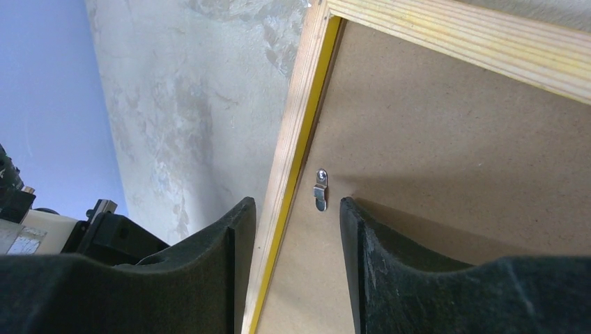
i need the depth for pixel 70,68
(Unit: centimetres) Roughly 51.4 centimetres from the viewpoint.
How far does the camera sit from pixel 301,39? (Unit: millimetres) Around 138 millimetres.
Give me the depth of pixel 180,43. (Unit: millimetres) Roughly 269 millimetres from the viewpoint.
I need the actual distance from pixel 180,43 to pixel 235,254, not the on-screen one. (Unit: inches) ~9.3 inches
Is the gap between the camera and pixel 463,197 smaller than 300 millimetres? Yes.
